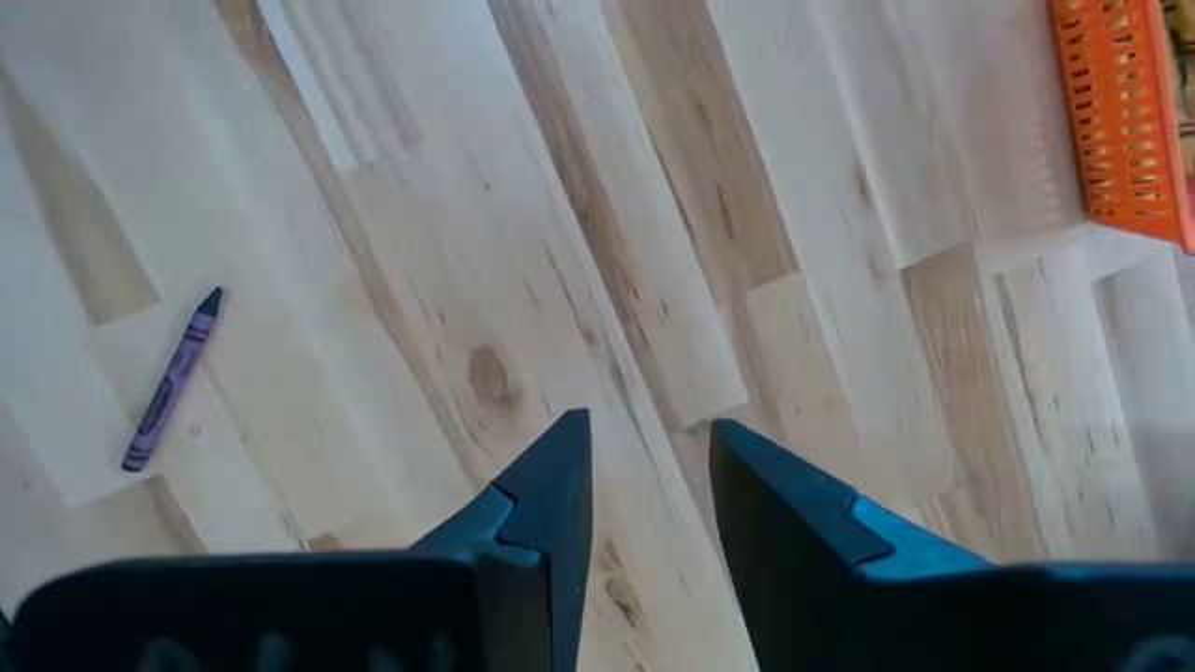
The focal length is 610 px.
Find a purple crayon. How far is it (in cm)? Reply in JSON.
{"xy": [200, 325], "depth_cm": 26.4}
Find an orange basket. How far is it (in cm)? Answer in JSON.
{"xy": [1110, 30], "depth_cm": 24.4}
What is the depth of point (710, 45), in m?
0.264
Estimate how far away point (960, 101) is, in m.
0.276
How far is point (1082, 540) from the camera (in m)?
0.318
